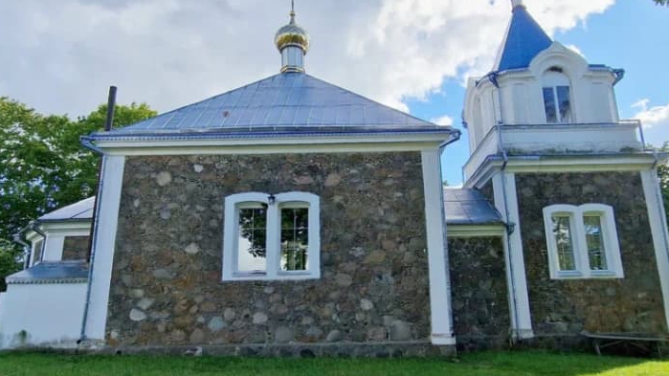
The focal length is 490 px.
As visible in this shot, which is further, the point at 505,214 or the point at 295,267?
the point at 505,214

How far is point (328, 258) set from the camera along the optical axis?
8734 millimetres

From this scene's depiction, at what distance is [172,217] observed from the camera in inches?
356

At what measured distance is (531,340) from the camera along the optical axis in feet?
32.2

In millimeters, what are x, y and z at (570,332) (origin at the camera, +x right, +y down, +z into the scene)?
(5031, 3070, 9926)

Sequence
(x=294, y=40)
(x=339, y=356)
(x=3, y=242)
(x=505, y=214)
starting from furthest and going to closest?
(x=3, y=242)
(x=294, y=40)
(x=505, y=214)
(x=339, y=356)

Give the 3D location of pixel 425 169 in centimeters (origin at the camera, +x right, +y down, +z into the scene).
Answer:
(173, -34, 906)

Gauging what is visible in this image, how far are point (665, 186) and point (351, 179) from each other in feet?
63.2

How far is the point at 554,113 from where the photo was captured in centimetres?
1238

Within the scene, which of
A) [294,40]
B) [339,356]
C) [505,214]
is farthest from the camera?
[294,40]

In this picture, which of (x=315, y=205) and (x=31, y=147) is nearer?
(x=315, y=205)

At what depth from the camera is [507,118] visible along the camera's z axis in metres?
12.3

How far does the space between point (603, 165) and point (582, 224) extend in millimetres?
1566

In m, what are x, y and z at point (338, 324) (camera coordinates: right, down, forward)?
(0.09, 2.38, 8.43)

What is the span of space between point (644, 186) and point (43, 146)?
82.7 ft

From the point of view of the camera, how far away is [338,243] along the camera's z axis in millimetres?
8773

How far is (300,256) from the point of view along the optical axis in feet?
29.6

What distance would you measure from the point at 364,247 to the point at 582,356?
4844 millimetres

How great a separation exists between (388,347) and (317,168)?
11.4 feet

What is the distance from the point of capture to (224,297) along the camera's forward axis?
28.4 ft

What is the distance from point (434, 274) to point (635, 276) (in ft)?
17.0

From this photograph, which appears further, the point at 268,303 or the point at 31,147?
the point at 31,147

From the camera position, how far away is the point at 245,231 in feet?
30.3
